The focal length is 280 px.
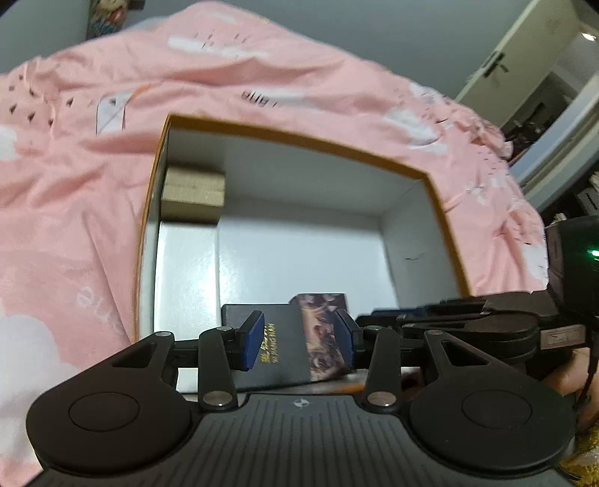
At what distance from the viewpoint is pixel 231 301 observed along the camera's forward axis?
10.43 inches

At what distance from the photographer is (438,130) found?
2.396 feet

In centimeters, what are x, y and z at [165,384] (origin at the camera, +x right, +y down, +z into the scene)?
(-3.5, 3.5, 6.1)

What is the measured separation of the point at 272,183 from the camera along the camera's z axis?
30.2cm

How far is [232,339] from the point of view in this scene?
107 mm

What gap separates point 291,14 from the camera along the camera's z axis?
4.164 feet

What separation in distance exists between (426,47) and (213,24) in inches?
59.96

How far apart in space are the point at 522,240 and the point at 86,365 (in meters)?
0.689

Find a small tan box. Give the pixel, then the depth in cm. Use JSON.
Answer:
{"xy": [192, 195], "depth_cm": 23.6}

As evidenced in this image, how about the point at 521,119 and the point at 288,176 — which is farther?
the point at 521,119

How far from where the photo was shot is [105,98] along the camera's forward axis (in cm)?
27.6

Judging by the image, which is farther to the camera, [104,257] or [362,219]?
[362,219]

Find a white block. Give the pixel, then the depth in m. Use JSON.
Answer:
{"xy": [185, 273], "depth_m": 0.234}

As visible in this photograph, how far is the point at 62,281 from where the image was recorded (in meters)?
0.146

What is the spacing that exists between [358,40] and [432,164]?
1.417 metres

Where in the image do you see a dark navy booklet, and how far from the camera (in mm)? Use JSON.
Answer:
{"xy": [279, 342], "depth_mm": 238}

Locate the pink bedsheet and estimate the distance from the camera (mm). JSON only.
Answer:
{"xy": [67, 209], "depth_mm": 199}

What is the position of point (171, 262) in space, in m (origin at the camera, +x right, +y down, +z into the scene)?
(-0.115, 0.010, 0.233)

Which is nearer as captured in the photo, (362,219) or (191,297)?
(191,297)

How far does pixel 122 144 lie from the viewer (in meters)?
0.270

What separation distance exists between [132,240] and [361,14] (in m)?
1.871
